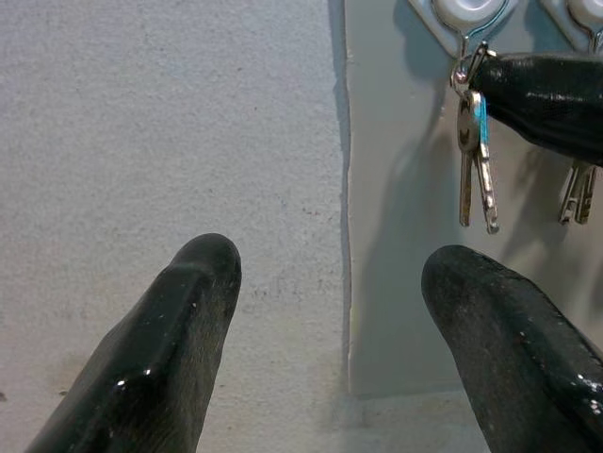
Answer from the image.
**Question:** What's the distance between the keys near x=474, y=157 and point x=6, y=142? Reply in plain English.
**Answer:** ~7.8 in

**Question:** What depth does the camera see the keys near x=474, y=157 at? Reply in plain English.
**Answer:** Close to 6.2 in.

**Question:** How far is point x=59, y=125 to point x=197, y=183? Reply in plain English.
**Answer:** Approximately 2.4 in.

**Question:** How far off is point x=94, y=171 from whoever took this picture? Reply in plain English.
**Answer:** 6.6 in, roughly.

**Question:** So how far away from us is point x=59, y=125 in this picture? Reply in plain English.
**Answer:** 6.4 in or so.

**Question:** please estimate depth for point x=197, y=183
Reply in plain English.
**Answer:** 6.9 in from the camera.

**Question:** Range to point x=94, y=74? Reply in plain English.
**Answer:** Its depth is about 6.2 in.

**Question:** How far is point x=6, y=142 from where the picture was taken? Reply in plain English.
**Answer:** The depth is 6.4 in.

